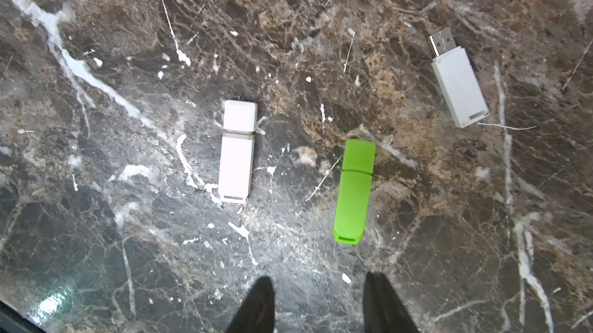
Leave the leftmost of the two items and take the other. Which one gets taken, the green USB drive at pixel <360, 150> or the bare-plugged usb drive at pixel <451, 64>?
the bare-plugged usb drive
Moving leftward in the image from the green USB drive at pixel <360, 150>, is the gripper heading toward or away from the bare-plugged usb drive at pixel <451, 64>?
away from
